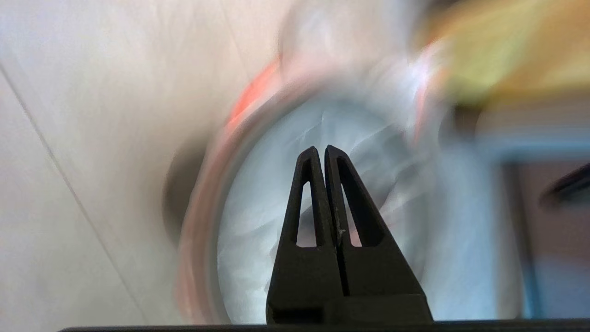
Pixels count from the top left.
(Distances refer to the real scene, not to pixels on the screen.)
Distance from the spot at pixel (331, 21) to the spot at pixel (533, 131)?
529 mm

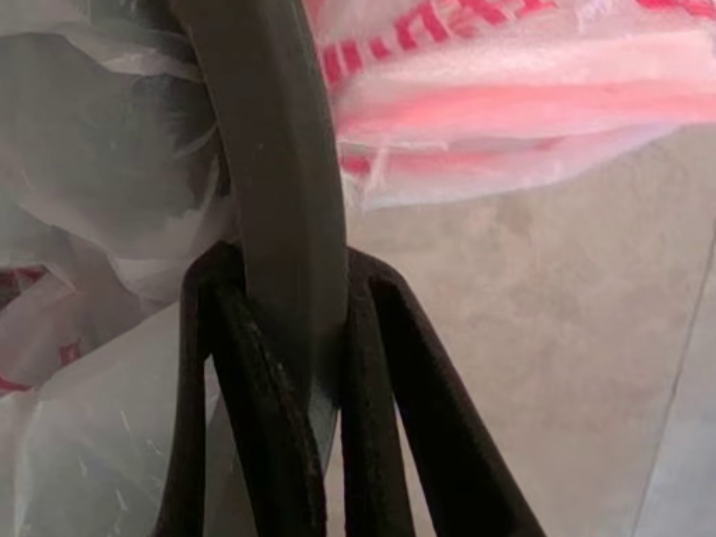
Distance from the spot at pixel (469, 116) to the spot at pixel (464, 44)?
18 mm

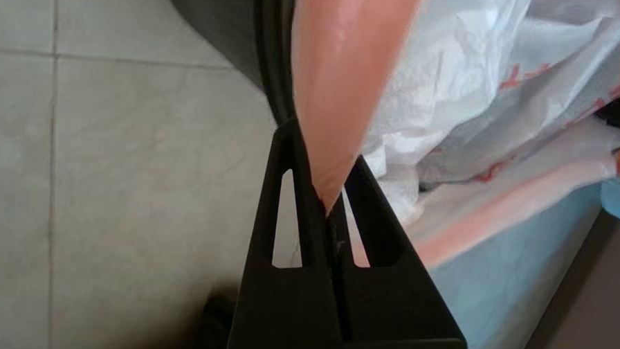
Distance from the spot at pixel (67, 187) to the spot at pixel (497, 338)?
1067 mm

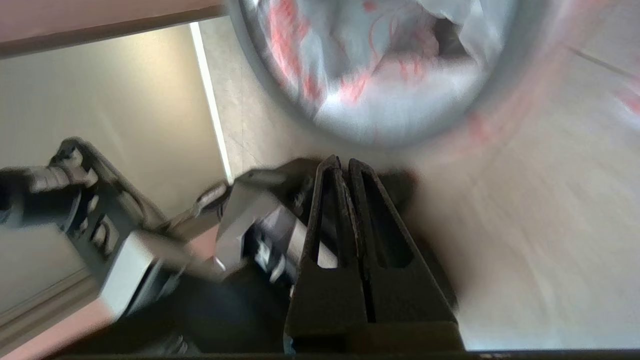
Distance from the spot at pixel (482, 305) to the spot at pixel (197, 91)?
974 mm

